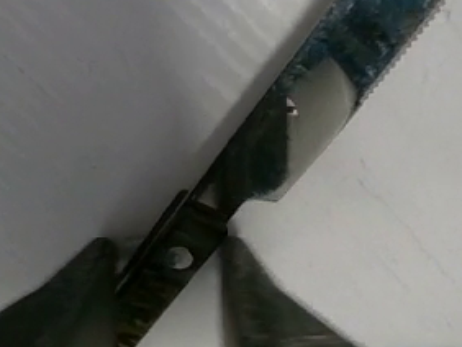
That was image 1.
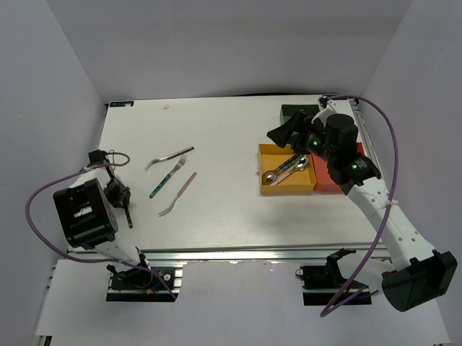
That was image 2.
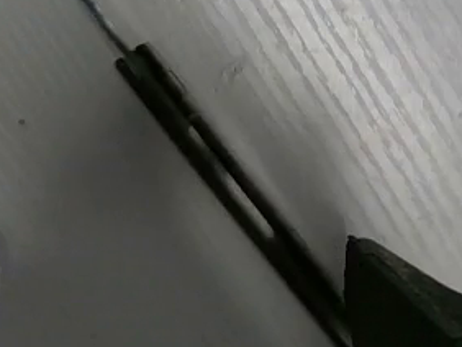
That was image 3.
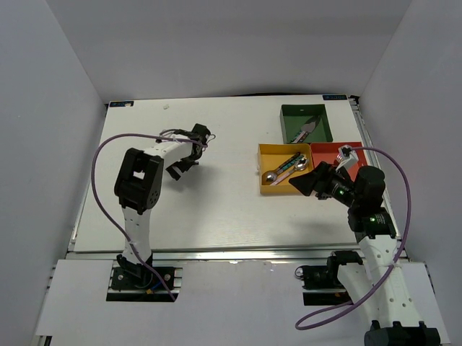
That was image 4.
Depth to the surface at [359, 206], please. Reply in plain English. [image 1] The camera sees the surface at [359, 206] at a depth of 14.6 centimetres.
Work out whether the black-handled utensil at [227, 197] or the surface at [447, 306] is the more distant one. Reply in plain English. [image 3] Of the black-handled utensil at [227, 197] and the surface at [447, 306], the one with the larger depth is the black-handled utensil at [227, 197].
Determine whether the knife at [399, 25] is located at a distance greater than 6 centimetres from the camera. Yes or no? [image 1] Yes.
